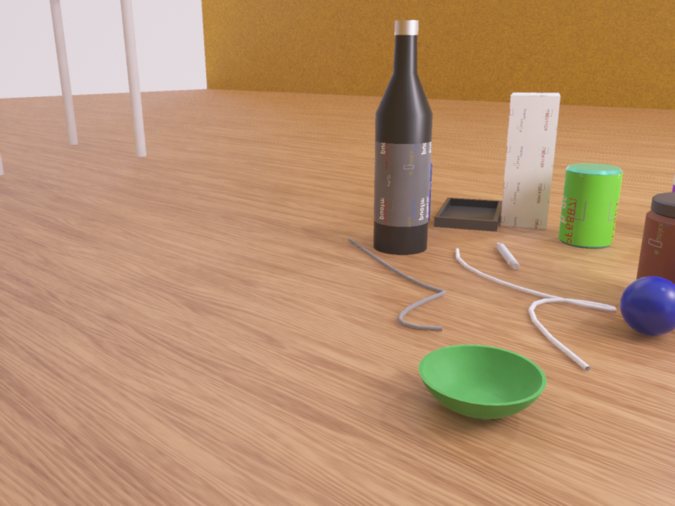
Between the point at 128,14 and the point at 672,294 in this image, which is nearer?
the point at 672,294

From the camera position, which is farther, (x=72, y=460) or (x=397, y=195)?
(x=397, y=195)

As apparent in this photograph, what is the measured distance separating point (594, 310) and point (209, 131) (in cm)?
187.7

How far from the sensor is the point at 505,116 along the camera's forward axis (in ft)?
9.346

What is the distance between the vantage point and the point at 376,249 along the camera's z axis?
85.9 centimetres

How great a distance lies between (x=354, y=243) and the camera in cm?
88.0

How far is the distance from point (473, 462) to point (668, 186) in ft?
3.589

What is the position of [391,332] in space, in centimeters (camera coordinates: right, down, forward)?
(5.3, 7.7, 60.2)

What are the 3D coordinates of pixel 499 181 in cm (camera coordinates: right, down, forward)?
(35.2, -15.5, 133.7)

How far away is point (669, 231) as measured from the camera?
2.023 ft

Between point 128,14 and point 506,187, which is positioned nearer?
point 506,187

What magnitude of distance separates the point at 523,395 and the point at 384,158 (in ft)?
1.372

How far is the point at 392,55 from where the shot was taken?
4.210 metres

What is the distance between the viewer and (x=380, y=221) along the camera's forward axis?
839 mm

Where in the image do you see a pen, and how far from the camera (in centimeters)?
[508,256], 80.0 centimeters

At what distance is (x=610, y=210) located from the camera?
0.846 m

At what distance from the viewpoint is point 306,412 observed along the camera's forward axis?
46.6 cm

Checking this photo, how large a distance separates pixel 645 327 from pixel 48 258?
725 millimetres
